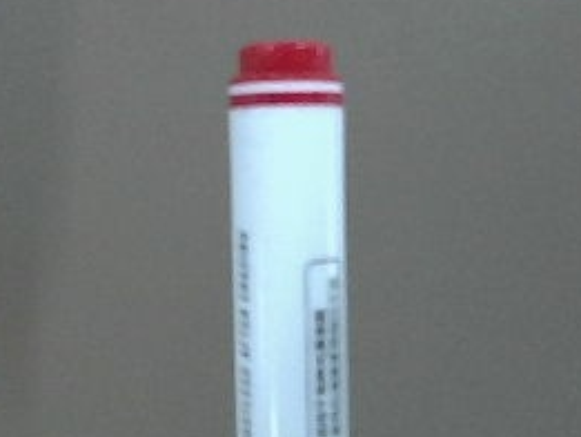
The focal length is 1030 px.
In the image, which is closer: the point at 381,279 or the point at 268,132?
the point at 268,132

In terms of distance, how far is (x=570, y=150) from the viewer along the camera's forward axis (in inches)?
10.85

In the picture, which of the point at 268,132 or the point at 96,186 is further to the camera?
the point at 96,186

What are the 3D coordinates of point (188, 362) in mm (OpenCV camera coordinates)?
(-26, 36, 261)

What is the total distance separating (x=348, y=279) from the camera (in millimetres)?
267

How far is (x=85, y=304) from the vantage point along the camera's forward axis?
0.844ft

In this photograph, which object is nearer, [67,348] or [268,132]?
[268,132]

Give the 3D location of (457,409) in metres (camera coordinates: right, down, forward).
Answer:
(0.043, 0.049, 0.272)

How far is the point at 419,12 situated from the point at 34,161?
0.349 feet

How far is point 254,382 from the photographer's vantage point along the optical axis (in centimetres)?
12.5

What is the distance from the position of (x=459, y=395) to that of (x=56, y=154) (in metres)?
0.12

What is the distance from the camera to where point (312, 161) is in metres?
0.12

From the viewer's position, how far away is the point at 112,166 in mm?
258

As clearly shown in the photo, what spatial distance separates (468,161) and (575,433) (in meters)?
0.08

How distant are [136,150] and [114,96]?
15 mm

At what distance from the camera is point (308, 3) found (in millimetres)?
266

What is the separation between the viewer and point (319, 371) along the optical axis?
0.12 meters

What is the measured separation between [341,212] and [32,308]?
15.0cm

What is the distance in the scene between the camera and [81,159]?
0.844 feet

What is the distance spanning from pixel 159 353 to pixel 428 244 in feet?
0.24

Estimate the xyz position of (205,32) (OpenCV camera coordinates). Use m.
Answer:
(-0.022, -0.048, 0.262)
